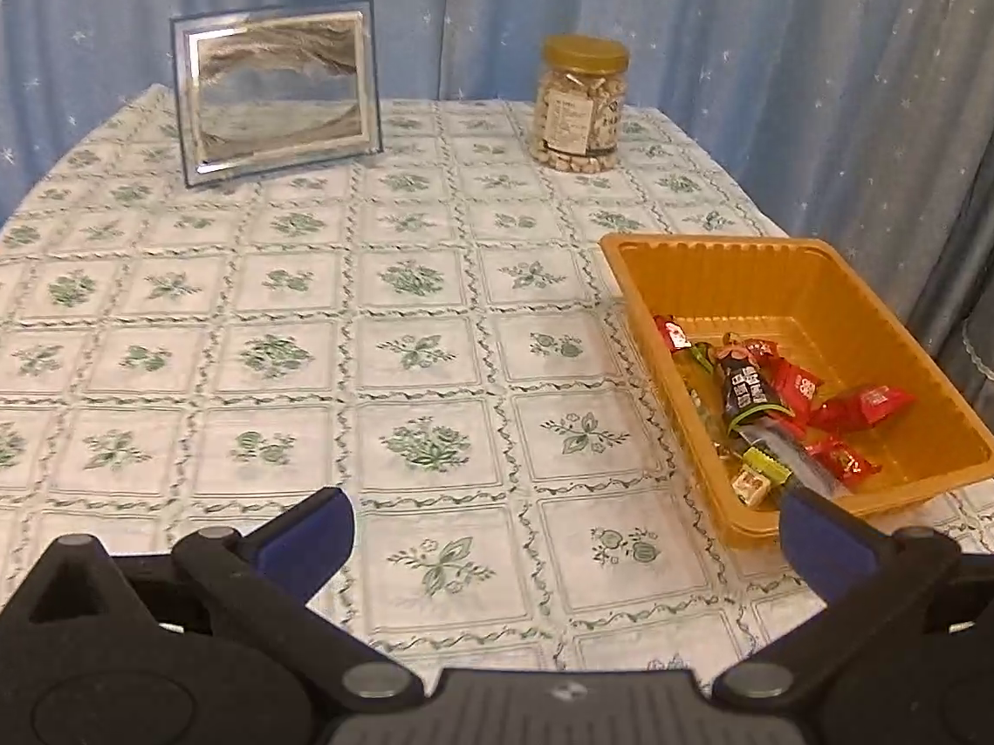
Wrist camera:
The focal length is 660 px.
> If the gold-lidded nut jar were picked up and set down at the orange tray at pixel x=795, y=293, which way would it have moved across the image: left or right?
Right.
> In the wrist camera image, does the red candy packet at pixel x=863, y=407 need to be moved right or left to be at the gold-lidded nut jar?
Left.
> If someone dragged the red candy packet to the gold-lidded nut jar, would that drag bring the object closer to the camera or farther from it?
Farther.
> Does the gold-lidded nut jar measure less than 15 centimetres in width?
Yes.
> If the robot picked up the red candy packet, which way would it have to carry it in the image to reach the gold-lidded nut jar, down or up?
Up.
> Does the orange tray at pixel x=795, y=293 need to move down or up in the image so that it reaches the red candy packet?
Down.
